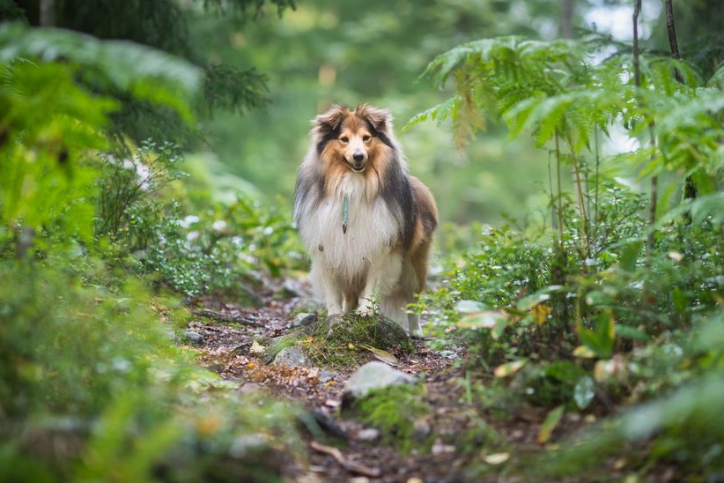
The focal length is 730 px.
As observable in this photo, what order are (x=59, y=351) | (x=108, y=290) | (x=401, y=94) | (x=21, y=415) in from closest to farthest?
(x=21, y=415) < (x=59, y=351) < (x=108, y=290) < (x=401, y=94)

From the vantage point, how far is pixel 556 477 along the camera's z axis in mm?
3065

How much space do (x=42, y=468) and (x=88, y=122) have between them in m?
1.91

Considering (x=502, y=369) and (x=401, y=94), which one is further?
(x=401, y=94)

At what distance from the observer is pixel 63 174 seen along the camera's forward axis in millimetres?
3228

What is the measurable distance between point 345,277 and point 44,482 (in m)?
4.29

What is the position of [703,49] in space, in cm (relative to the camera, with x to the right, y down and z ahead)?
(290, -163, 616)

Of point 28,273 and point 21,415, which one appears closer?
point 21,415

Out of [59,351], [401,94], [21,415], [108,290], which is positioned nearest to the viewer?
[21,415]

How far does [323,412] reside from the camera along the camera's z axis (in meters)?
4.03

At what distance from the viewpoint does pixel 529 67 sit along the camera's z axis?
407 centimetres

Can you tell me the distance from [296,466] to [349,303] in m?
3.48

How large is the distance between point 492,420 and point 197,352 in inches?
80.6

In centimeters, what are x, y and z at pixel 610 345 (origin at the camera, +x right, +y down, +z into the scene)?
(115, 48, 337)

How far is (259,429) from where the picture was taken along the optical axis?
10.9ft

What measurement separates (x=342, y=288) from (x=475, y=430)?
3127mm

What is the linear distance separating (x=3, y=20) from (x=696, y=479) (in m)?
5.95

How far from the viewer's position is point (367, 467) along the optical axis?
3363 millimetres

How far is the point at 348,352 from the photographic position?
5127 mm

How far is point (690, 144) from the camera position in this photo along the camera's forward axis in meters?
3.49

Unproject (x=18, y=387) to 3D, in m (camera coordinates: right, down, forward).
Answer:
(-1.36, 0.58, 2.89)

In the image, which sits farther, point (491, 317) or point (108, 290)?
point (108, 290)

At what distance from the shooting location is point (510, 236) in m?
4.71
